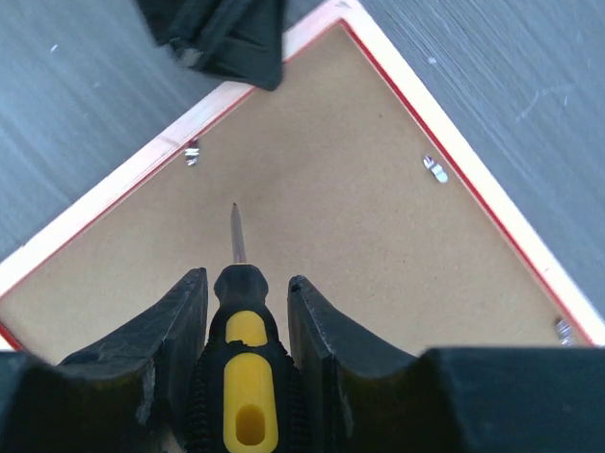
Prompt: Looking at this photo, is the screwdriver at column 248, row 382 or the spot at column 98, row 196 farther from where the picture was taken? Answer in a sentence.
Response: Comparing the screwdriver at column 248, row 382 with the spot at column 98, row 196, the object at greater depth is the spot at column 98, row 196.

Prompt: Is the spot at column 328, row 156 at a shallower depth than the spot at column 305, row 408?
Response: Nope.

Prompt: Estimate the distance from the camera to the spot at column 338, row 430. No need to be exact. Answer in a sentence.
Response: Looking through the camera, the spot at column 338, row 430 is about 66 mm away.

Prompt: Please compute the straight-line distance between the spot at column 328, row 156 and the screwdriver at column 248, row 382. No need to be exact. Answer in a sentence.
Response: The estimated distance from the screwdriver at column 248, row 382 to the spot at column 328, row 156 is 216 mm.

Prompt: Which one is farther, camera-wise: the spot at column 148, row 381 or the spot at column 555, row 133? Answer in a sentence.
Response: Given the spot at column 148, row 381 and the spot at column 555, row 133, the farther one from the lens is the spot at column 555, row 133.

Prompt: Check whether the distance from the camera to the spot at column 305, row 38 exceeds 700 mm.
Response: Nope.

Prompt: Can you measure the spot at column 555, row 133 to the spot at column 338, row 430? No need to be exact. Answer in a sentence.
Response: The distance from the spot at column 555, row 133 to the spot at column 338, row 430 is 349 mm.

